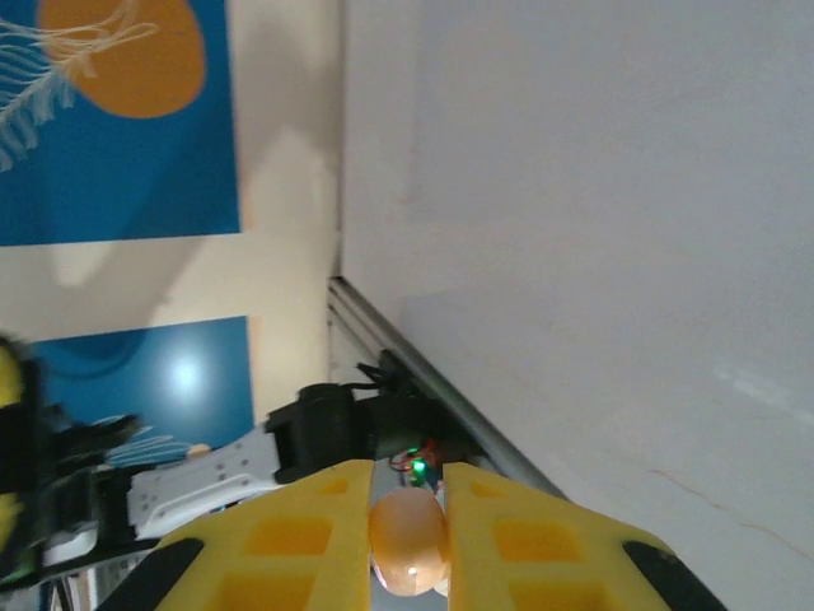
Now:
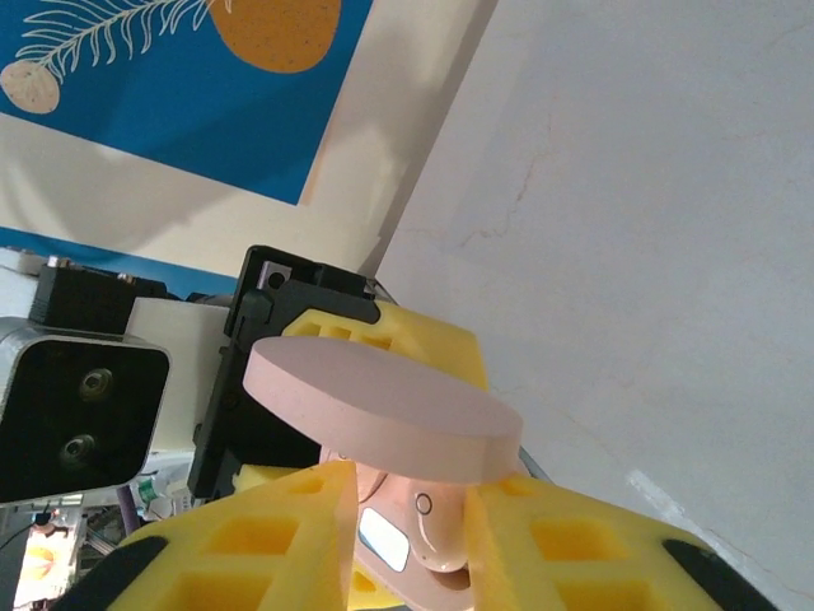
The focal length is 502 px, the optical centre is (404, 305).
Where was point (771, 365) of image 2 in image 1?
[661, 264]
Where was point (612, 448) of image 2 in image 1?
[553, 397]
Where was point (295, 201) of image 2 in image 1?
[240, 229]
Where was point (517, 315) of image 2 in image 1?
[446, 276]
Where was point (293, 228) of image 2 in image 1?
[248, 254]
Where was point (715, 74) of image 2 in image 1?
out of view
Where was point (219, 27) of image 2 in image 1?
[91, 95]
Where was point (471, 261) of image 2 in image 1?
[401, 233]
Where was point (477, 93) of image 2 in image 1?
[361, 55]
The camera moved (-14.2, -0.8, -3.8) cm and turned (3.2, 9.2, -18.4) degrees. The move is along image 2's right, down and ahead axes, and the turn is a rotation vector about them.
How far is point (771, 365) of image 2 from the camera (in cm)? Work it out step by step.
In image 1: (661, 264)
Lens distortion: small
Without the rotation = (661, 264) rotated by (-3.2, -9.2, 18.4) degrees = (563, 359)
Shift in x = 563 - 771 = -208 px
Pixels from centre = 563 - 404 = 159 px
Depth = (focal length * move right - pixels from centre * move ahead) / shift = (502 * (-14.2) - 159 * (-3.8)) / (-208) = (-7128.4 - (-604.2)) / (-208) = -6524.2 / (-208) = 31.4 cm
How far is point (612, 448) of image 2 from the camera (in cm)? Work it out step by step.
In image 1: (553, 397)
Lens distortion: small
Without the rotation = (553, 397) rotated by (-3.2, -9.2, 18.4) degrees = (431, 452)
Shift in x = 431 - 612 = -181 px
Pixels from centre = 431 - 404 = 27 px
Depth = (focal length * move right - pixels from centre * move ahead) / shift = (502 * (-14.2) - 27 * (-3.8)) / (-181) = (-7128.4 - (-102.6)) / (-181) = -7025.8 / (-181) = 38.8 cm
